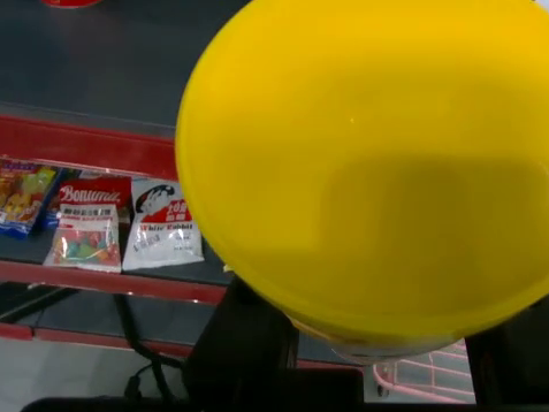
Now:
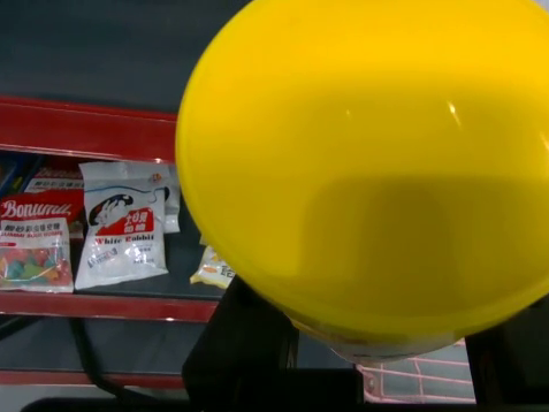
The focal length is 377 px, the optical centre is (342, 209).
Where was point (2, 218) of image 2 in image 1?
[62, 201]
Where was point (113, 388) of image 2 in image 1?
[149, 353]
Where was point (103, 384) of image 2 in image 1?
[140, 350]
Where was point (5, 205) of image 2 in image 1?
[63, 189]
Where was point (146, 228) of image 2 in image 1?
[186, 218]
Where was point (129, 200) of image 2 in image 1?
[171, 191]
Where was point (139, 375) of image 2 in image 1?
[174, 345]
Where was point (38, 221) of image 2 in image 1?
[92, 206]
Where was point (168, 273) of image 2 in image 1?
[204, 260]
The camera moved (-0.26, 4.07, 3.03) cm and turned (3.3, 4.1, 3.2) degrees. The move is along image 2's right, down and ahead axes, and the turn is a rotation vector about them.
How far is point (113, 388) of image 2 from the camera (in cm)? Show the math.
Same point in image 1: (149, 353)
Lens distortion: small
Without the rotation = (149, 353) rotated by (-3.3, -4.1, -3.2) degrees = (118, 397)
Shift in y = 397 - 388 = 9 px, too small to triangulate
Estimated depth ≈ 90.5 cm
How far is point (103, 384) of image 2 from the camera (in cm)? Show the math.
Same point in image 1: (140, 350)
Lens distortion: small
Without the rotation = (140, 350) rotated by (-3.3, -4.1, -3.2) degrees = (108, 395)
Shift in y = 395 - 384 = 11 px
Pixels from centre = 395 - 209 = 186 px
Depth = (focal length * move down - pixels from centre * move ahead) / shift = (377 * 4.07 - 186 * 3.03) / 11 = (1534.39 - 563.58) / 11 = 970.81 / 11 = 88.3 cm
